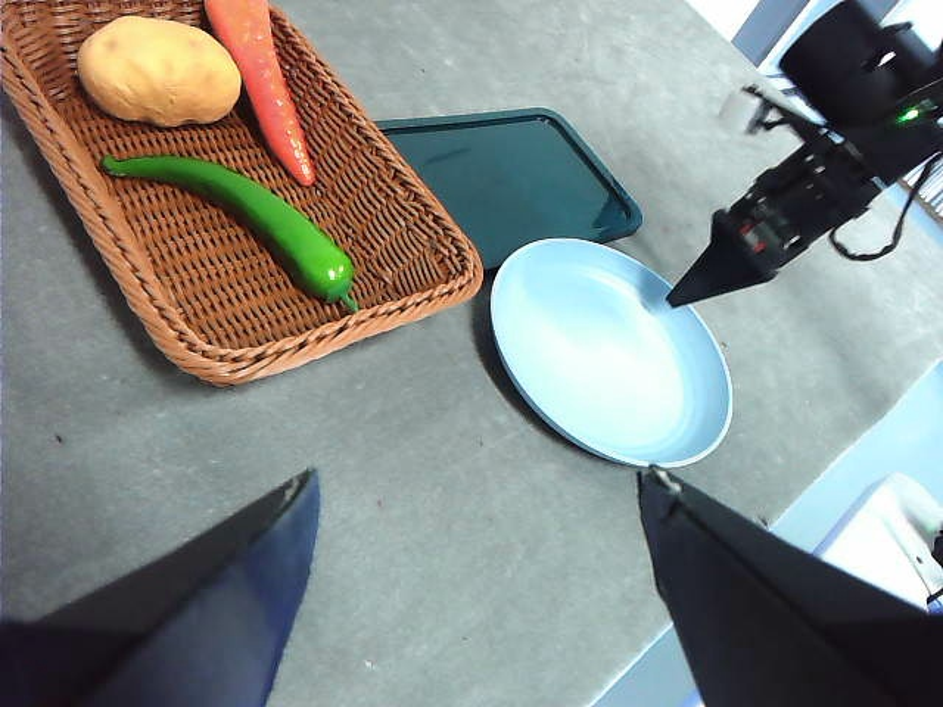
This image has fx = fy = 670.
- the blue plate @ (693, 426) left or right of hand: right
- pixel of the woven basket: (428, 264)
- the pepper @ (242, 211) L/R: left
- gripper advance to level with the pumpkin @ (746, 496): pumpkin not visible
